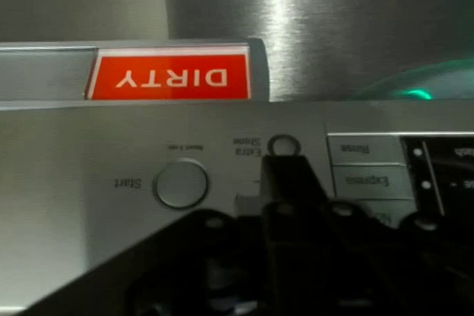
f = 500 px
Question: How much is the width of the button at (x=180, y=184)?
Answer: Approx. 2.1 cm.

